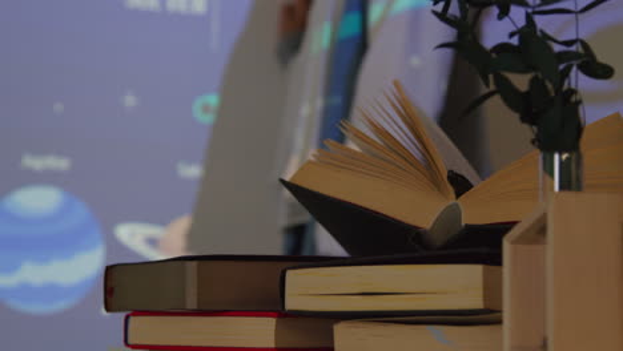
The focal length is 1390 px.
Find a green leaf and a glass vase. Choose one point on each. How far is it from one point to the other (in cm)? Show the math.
Green leaf: pixel (539, 56), depth ≈ 107.3 cm
Glass vase: pixel (561, 173), depth ≈ 107.9 cm
Offset in the image plane ≈ 9.2 cm
Depth offset = 107.9 − 107.3 = 0.6 cm
Total distance = √(offset in the image plane² + depth offset²) = √(9.2² + 0.6²) = 9.2 cm
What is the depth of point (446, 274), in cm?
111.2
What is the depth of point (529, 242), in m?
1.068
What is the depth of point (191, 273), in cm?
136.8
